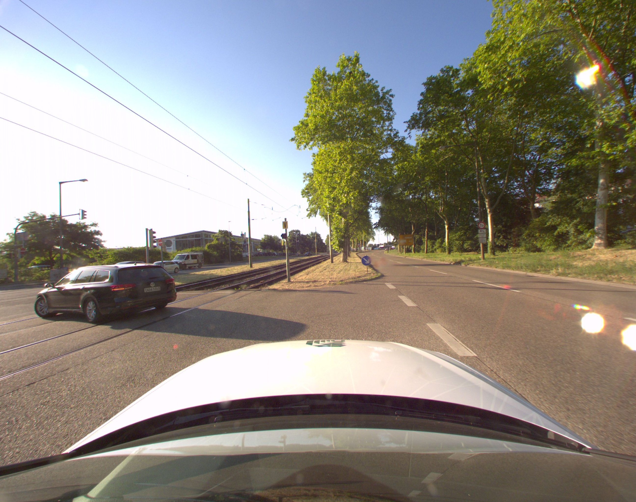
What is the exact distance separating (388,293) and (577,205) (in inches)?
791

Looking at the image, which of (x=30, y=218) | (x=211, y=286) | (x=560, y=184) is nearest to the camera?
(x=211, y=286)

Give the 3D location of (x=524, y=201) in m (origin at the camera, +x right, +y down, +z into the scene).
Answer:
(27.59, -6.44, 32.41)

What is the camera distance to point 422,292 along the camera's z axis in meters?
8.07

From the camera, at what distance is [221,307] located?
6.95 meters

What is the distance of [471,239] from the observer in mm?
36104

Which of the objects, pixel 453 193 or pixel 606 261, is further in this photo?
pixel 453 193

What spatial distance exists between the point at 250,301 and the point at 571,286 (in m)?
11.2

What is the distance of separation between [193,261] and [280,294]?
34169 mm

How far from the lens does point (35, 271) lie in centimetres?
2377

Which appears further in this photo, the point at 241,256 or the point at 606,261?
the point at 241,256

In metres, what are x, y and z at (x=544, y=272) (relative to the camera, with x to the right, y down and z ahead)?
(10.83, 1.13, 11.63)

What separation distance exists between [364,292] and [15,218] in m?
38.2

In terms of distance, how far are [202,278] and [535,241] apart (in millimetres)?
34629

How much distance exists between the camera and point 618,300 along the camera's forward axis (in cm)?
614

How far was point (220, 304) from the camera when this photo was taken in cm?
729

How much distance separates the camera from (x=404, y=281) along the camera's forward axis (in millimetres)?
10919

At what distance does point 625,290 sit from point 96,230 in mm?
40200

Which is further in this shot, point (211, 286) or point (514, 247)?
point (514, 247)

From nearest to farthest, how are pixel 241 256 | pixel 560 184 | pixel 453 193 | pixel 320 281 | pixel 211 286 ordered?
pixel 320 281 < pixel 211 286 < pixel 560 184 < pixel 453 193 < pixel 241 256

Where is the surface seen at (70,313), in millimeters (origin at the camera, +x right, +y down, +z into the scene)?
(-7935, 1984, 7482)

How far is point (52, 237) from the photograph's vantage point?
24003mm

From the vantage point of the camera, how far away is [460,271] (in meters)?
14.5
